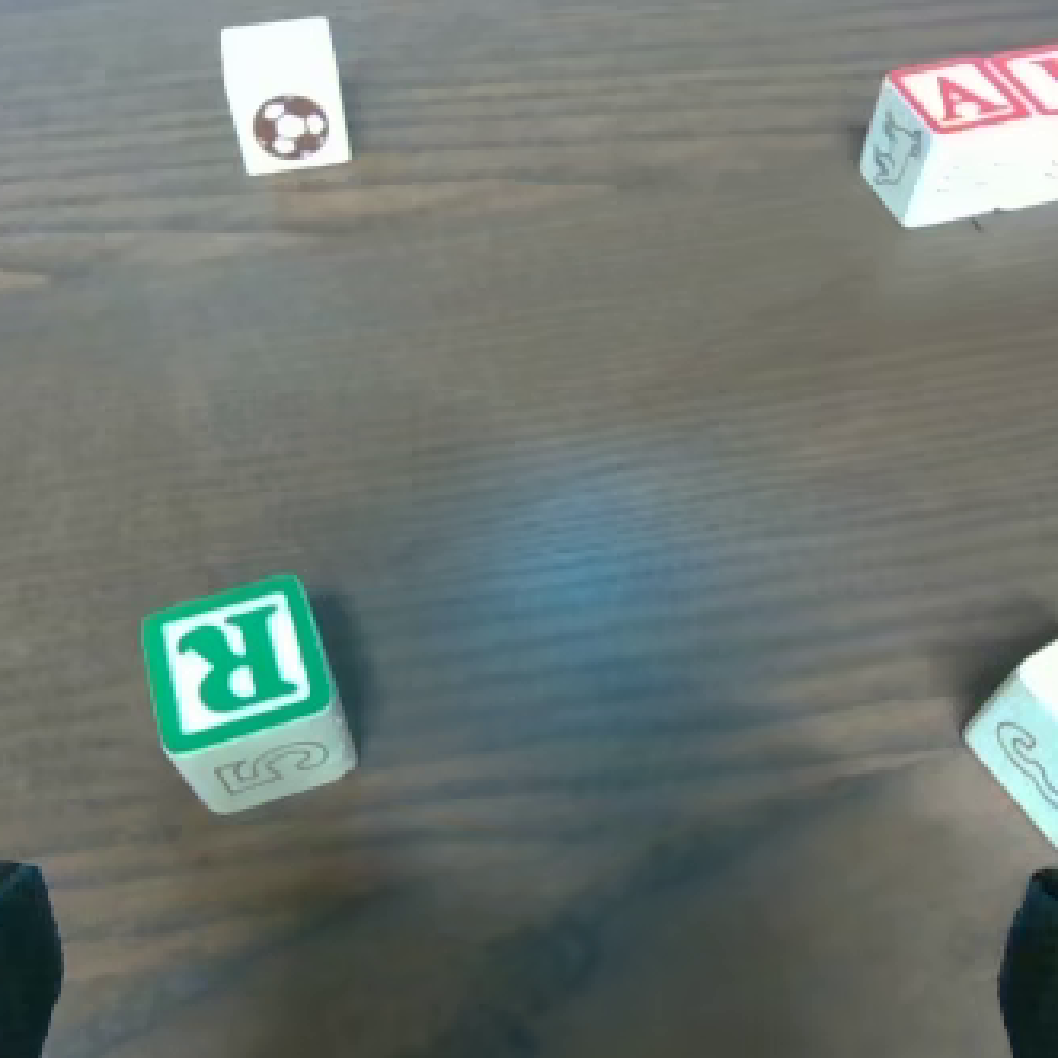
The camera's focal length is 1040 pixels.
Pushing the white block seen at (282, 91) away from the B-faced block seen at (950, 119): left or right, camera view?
left
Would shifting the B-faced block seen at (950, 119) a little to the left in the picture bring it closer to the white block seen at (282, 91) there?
yes
